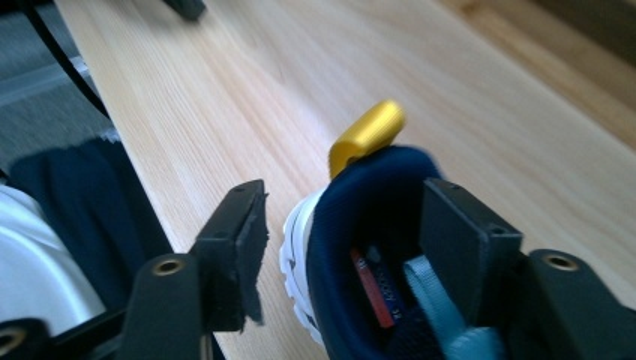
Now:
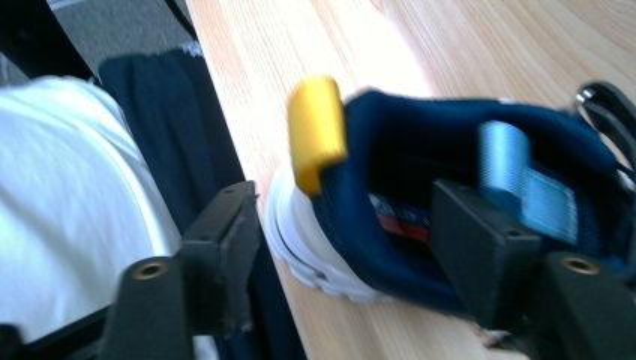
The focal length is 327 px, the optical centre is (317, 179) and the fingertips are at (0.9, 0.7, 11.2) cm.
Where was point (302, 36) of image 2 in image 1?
[216, 113]
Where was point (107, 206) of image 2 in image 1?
[26, 303]
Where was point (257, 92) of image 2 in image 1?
[177, 168]
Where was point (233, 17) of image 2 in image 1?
[148, 103]
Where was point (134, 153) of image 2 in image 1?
[56, 245]
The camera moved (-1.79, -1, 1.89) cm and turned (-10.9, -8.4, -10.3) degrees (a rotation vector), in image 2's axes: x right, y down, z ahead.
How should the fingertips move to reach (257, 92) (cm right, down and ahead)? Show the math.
Match in image 1: (177, 168)
Lens distortion: small
Corrected for the turn = (177, 168) rotated by (10.9, 8.4, 10.3) degrees = (237, 86)
Parallax in x = 237 - 257 = -20 px
Pixels from centre = 237 - 317 = -80 px
Depth = (focal length * move right - pixels from centre * move ahead) / parallax = (327 * (-1.79) - (-80) * 1.89) / (-20) = (-585.33 - (-151.2)) / (-20) = -434.13 / (-20) = 21.7 cm
Right of the camera = (x - centre x) * depth / focal length = (257 - 317) * 21.7 / 327 = -4.0 cm
Down from the camera = (y - centre y) * depth / focal length = (92 - 179) * 21.7 / 327 = -5.8 cm
Offset = (right, down, depth) - fingertips = (-4.0, -5.8, 21.7) - (0.9, 0.7, 11.2) = (-4.9, -6.5, 10.5) cm
Between the fingers? no
